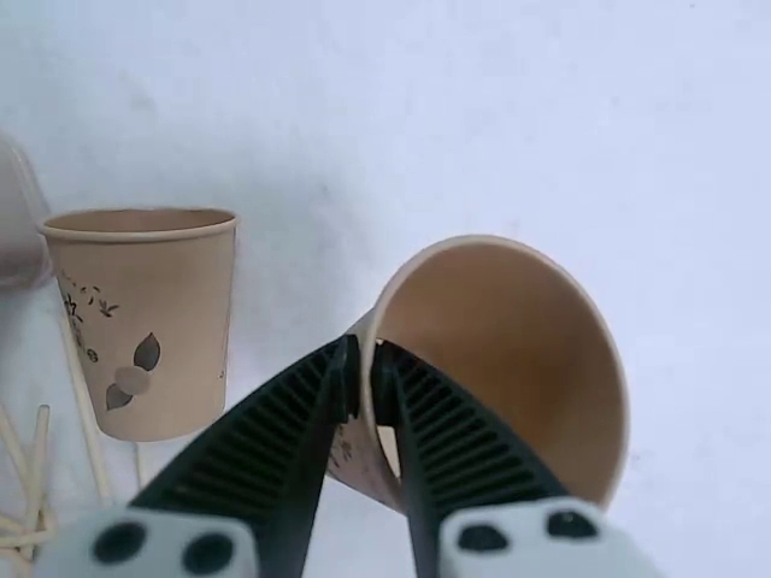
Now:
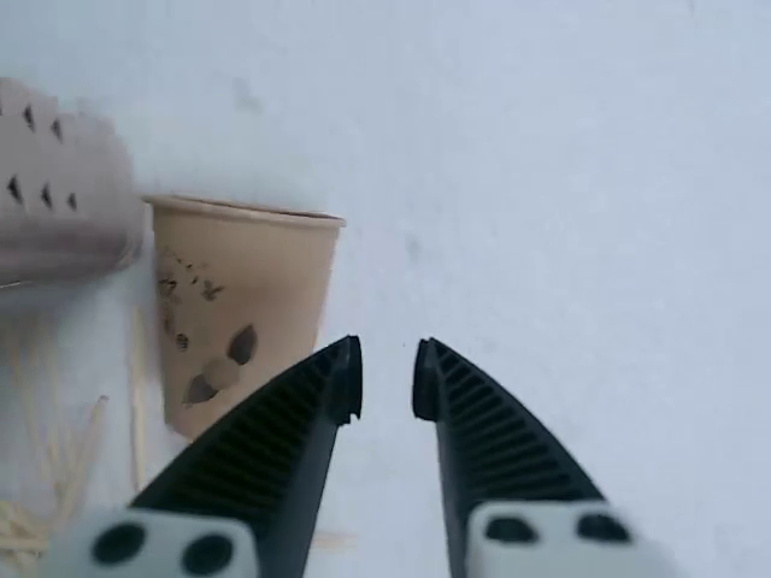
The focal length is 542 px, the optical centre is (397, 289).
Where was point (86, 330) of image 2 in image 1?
[22, 345]
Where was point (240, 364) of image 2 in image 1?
[147, 370]
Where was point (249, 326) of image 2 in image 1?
[150, 335]
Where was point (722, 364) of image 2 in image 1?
[620, 306]
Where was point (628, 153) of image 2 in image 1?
[513, 115]
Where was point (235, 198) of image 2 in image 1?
[140, 203]
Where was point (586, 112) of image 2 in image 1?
[468, 78]
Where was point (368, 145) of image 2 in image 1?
[260, 136]
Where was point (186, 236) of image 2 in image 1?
[74, 261]
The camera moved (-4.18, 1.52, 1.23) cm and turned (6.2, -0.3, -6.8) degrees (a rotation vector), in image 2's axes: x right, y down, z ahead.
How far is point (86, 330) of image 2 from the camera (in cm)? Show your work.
Same point in image 1: (22, 345)
Lens distortion: small
Corrected for the turn = (22, 345) rotated by (-6.2, 0.3, 6.8) degrees = (14, 359)
Parallax in x = 14 - 86 = -72 px
Pixels from centre = 14 - 397 = -383 px
Depth = (focal length * move right - pixels from centre * move ahead) / parallax = (542 * (-4.18) - (-383) * 1.23) / (-72) = (-2265.56 - (-471.09)) / (-72) = -1794.47 / (-72) = 24.9 cm
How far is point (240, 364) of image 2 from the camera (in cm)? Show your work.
Same point in image 1: (147, 370)
Lens distortion: small
Corrected for the turn = (147, 370) rotated by (-6.2, 0.3, 6.8) degrees = (134, 400)
Parallax in x = 134 - 240 = -106 px
Pixels from centre = 134 - 397 = -263 px
Depth = (focal length * move right - pixels from centre * move ahead) / parallax = (542 * (-4.18) - (-263) * 1.23) / (-106) = (-2265.56 - (-323.49)) / (-106) = -1942.07 / (-106) = 18.3 cm
